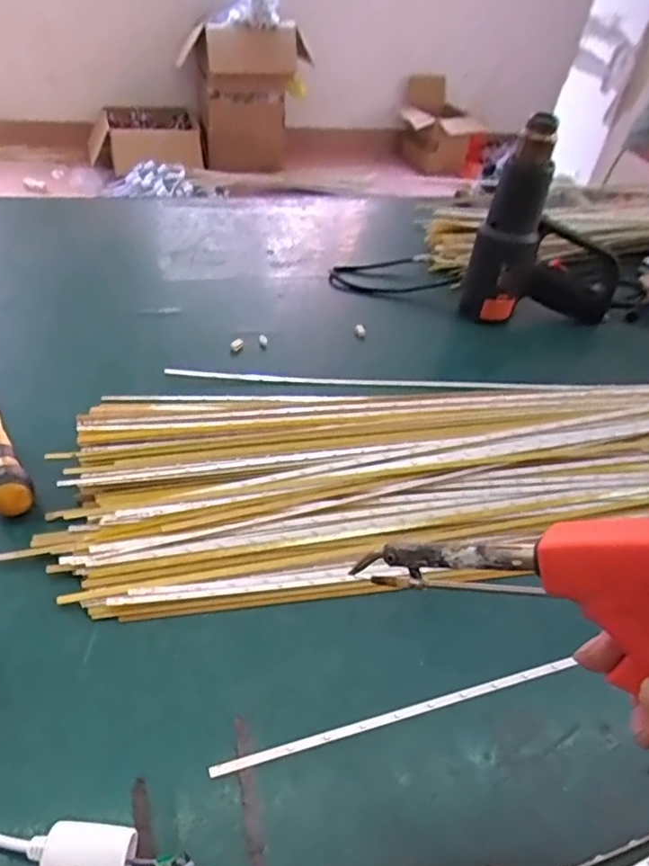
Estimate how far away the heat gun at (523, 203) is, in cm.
71.2
